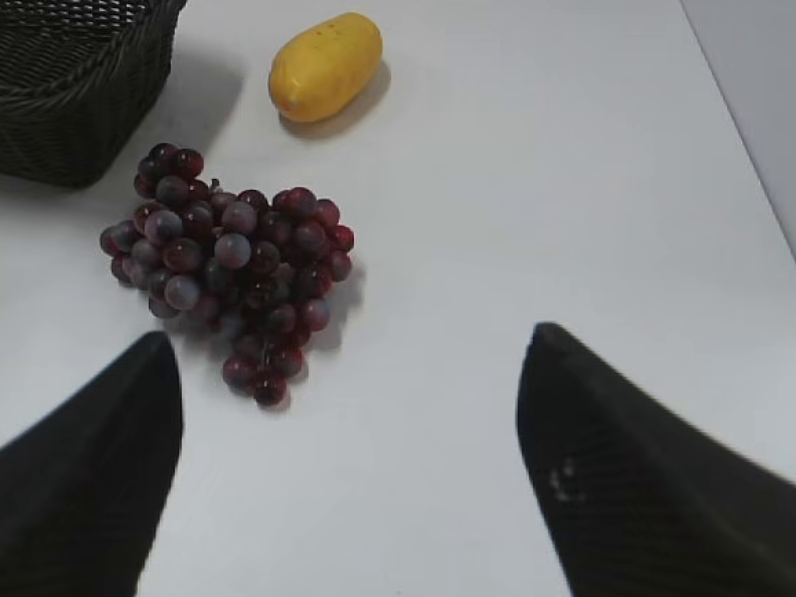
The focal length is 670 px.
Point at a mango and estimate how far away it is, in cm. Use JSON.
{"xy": [324, 65], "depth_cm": 47.4}
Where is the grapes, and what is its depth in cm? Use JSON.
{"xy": [227, 260], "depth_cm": 34.1}
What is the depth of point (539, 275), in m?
0.415
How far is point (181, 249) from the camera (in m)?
0.348
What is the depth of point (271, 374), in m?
0.355
